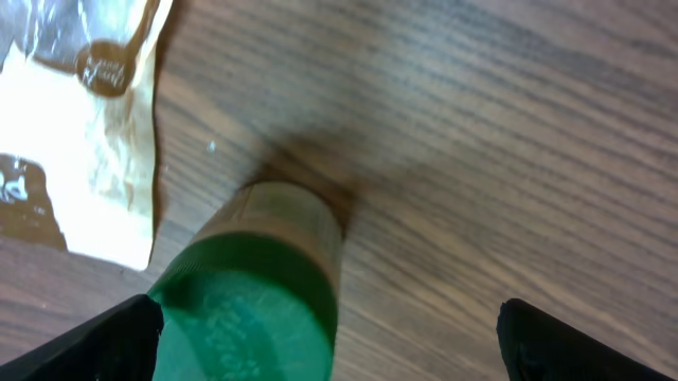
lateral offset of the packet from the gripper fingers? left by 4.1 in
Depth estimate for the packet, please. 5.3 in
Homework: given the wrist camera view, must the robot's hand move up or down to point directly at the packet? up
